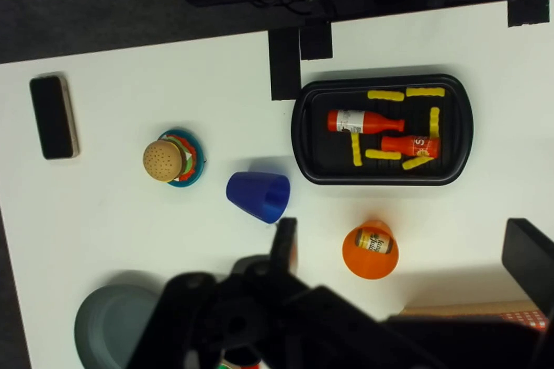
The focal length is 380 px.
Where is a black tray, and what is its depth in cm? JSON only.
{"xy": [328, 154], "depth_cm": 59.9}
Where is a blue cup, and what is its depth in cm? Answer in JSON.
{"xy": [257, 196], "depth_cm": 56.6}
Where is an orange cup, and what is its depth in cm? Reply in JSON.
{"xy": [369, 264], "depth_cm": 54.9}
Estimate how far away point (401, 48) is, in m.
0.547
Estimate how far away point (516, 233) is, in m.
0.149
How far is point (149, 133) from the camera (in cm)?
67.0
